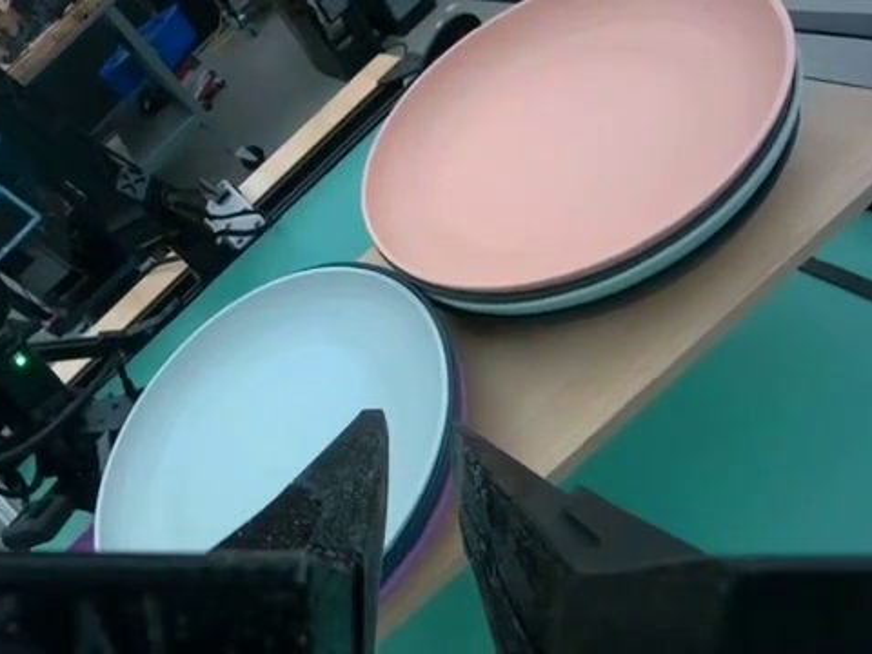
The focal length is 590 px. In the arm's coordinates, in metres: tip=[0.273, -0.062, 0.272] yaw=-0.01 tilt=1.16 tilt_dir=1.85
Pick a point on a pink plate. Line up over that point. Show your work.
Pink plate: at (587, 118)
Where the gripper would land: below the picture
Offset right in the picture ~ 0.058 m
Offset up in the picture ~ 0.201 m
Picture right, in the arm's axes = (cos(yaw), sin(yaw)) = (cos(-0.01), sin(-0.01)) = (1.000, -0.010)
Picture up, in the arm's axes = (-sin(yaw), cos(yaw)) = (0.010, 1.000)
Move = offset right * picture right + offset up * picture up = 0.058 * (1.000, -0.010) + 0.201 * (0.010, 1.000) = (0.060, 0.200) m
Goal = tip + move = (0.273, -0.062) + (0.060, 0.200) = (0.333, 0.138) m
Distance to move = sqrt(0.060**2 + 0.200**2) = 0.209 m
Lined up to begin with (within 0.02 m)? 0.209 >= 0.02, so no
